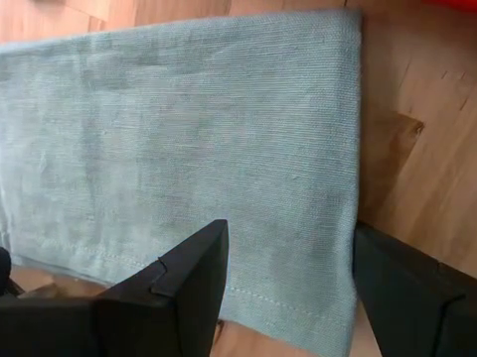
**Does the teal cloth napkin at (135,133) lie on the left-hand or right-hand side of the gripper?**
Pretty sure it's left.

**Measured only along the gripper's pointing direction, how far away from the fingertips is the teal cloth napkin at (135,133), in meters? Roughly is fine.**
About 0.04 m.

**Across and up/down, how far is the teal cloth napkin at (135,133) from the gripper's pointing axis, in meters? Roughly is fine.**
You'd move 0.06 m left and 0.03 m up.

